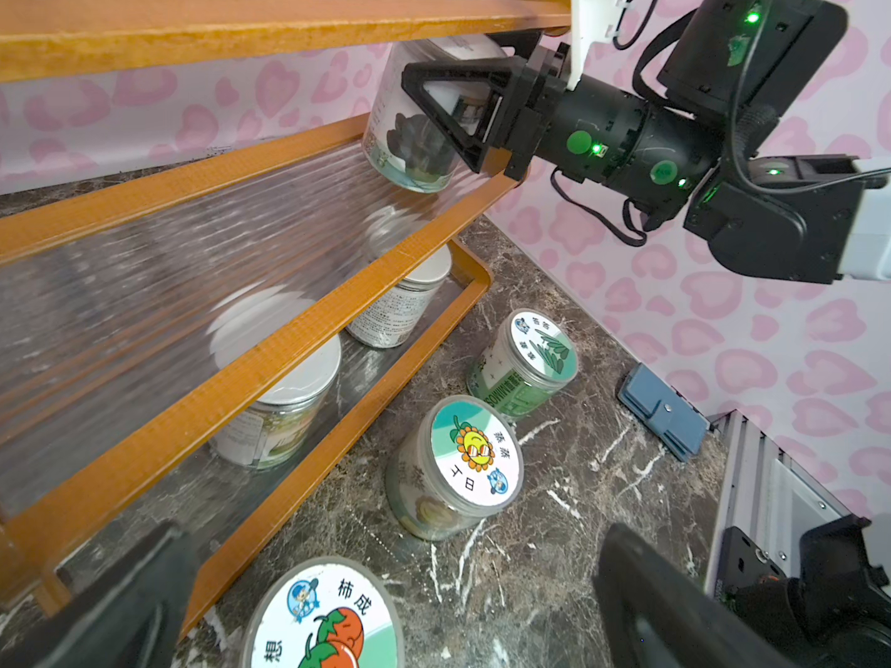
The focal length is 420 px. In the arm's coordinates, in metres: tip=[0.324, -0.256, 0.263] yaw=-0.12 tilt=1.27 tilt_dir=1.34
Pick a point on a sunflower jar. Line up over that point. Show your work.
Sunflower jar: at (453, 472)
Going straight down, the gripper lands at: (280, 654)
Offset right in the picture ≈ 0.103 m
Offset up in the picture ≈ 0.100 m
Picture right, in the arm's axes = (cos(yaw), sin(yaw)) = (cos(-0.12), sin(-0.12)) = (0.993, -0.120)
Picture up, in the arm's axes = (-sin(yaw), cos(yaw)) = (0.120, 0.993)
Move = offset right × picture right + offset up × picture up = 0.103 × (0.993, -0.120) + 0.100 × (0.120, 0.993) = (0.114, 0.087) m
Target = tip + move = (0.324, -0.256) + (0.114, 0.087) = (0.438, -0.169) m
Length of the move = √(0.114² + 0.087²) = 0.143 m
Lined up already (within 0.02 m)? 0.143 ≥ 0.02, so no
